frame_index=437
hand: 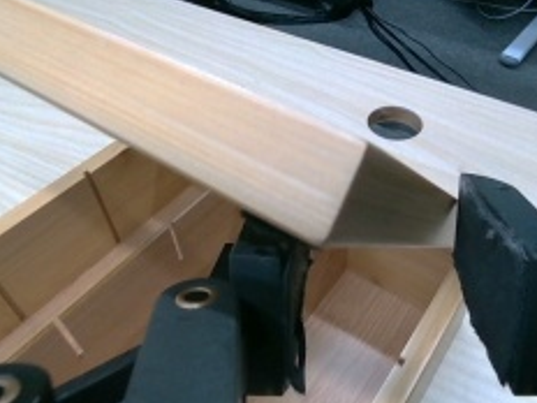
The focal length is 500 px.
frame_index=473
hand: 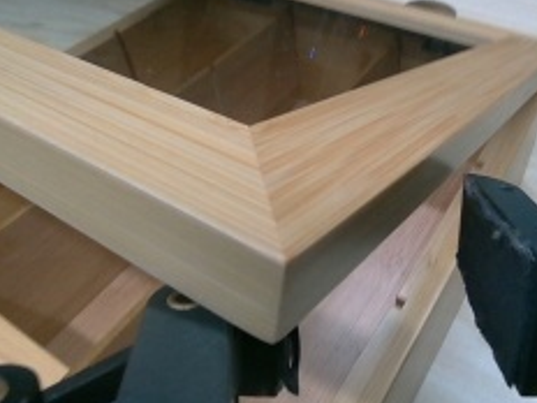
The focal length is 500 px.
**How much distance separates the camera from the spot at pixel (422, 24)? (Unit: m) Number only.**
0.245

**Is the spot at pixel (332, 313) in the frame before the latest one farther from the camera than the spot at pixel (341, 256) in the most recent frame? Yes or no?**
Yes

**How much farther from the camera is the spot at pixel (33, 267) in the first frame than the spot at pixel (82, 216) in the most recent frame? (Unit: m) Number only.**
0.227

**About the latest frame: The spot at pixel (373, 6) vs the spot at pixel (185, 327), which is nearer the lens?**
spot at pixel (185, 327)

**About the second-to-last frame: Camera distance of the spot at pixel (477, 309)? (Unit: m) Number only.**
0.085

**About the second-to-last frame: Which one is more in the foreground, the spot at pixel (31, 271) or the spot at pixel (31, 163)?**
spot at pixel (31, 271)

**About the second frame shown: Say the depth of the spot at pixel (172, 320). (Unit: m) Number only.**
0.069

